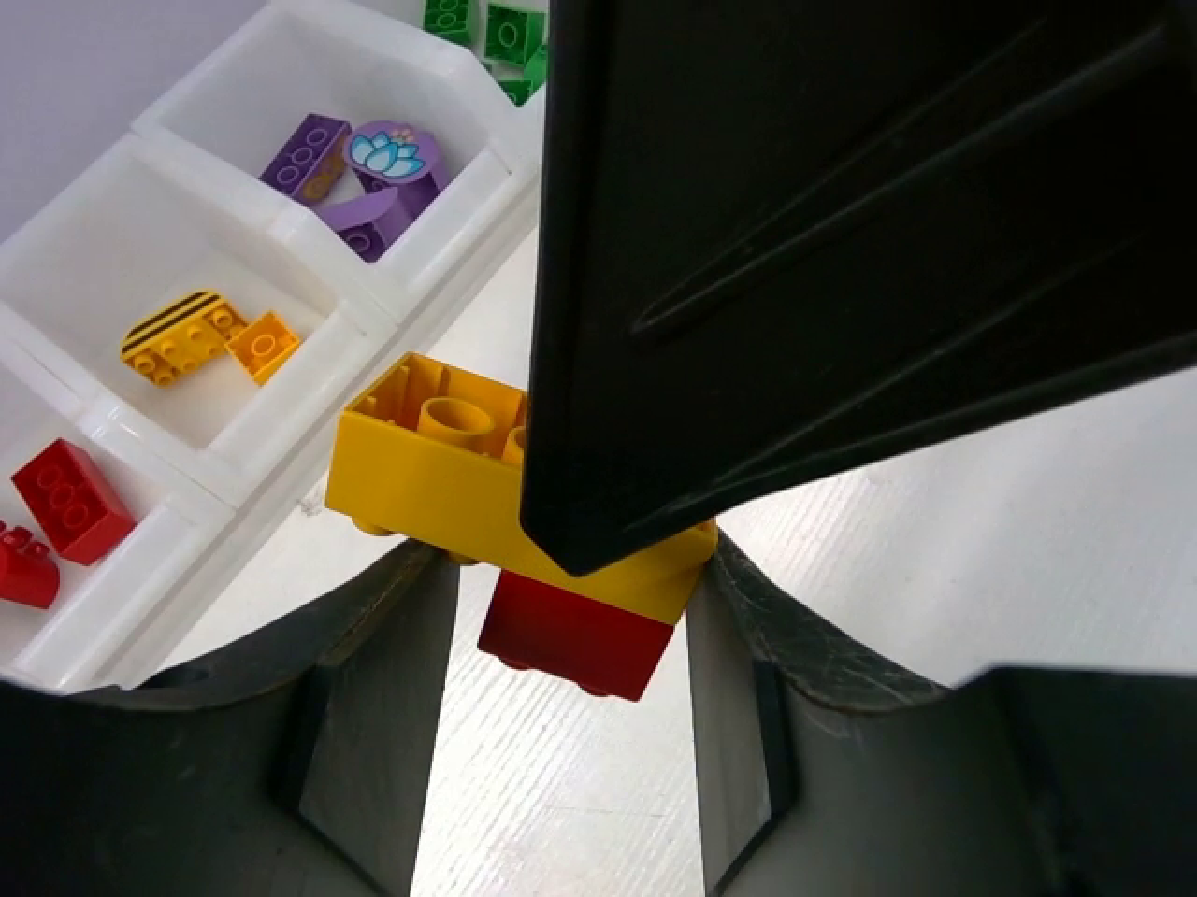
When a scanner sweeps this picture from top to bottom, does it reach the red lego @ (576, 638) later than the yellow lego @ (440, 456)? Yes
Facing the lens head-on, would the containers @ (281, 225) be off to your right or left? Right
